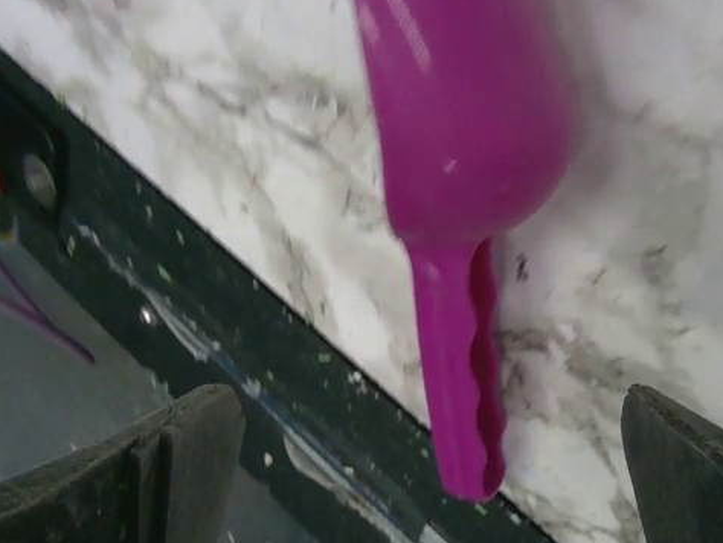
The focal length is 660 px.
(1) Along the approach direction, how far is the scoop past the fingertips, in mm? Digits only.
Solution: 63
(2) State the lateral offset of the scoop with respect to the gripper tips. Use mm.
Solution: 9 right
